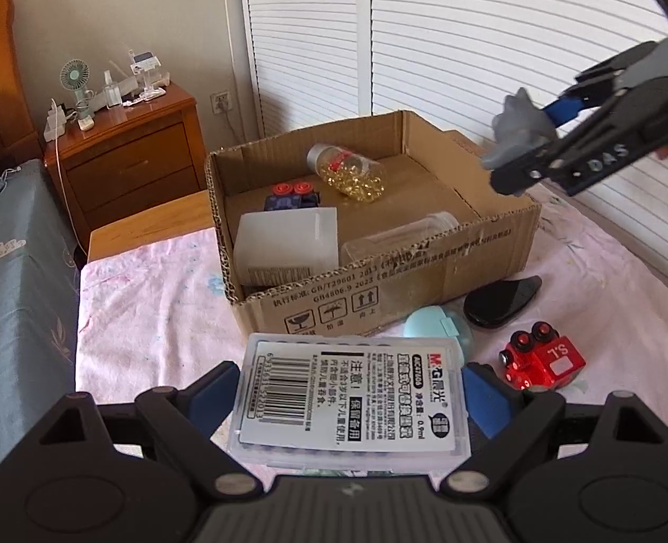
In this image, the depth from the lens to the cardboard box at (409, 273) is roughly 27 cm.
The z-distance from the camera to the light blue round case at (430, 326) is 28 cm.
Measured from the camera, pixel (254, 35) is 125 cm away.
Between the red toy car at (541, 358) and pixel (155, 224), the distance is 43 cm.
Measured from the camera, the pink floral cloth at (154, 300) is 35 cm away.
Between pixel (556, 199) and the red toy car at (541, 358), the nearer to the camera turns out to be the red toy car at (541, 358).
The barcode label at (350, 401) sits 13 cm from the camera.
